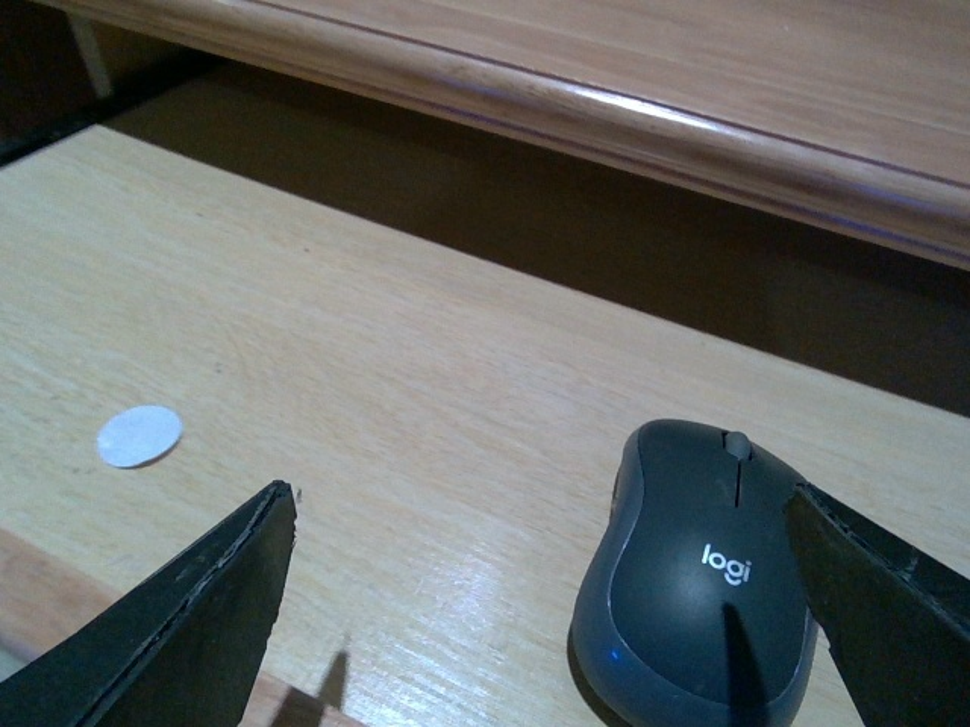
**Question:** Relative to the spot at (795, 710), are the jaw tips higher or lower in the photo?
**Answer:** higher

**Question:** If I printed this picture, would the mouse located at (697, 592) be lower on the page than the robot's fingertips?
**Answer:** yes

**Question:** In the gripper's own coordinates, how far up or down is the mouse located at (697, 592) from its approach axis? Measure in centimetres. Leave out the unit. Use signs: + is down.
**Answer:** 4.4

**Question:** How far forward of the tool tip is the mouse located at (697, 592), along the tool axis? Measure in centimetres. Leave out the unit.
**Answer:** 1.9

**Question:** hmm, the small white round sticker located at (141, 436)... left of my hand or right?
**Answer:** left

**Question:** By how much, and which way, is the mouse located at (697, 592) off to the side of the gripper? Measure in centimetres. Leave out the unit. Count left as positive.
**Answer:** -4.1

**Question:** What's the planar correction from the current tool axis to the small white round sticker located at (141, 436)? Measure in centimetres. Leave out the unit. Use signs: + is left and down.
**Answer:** (11.9, 4.5)

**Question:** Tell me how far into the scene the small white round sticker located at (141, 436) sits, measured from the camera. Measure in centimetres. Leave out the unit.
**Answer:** 19.3

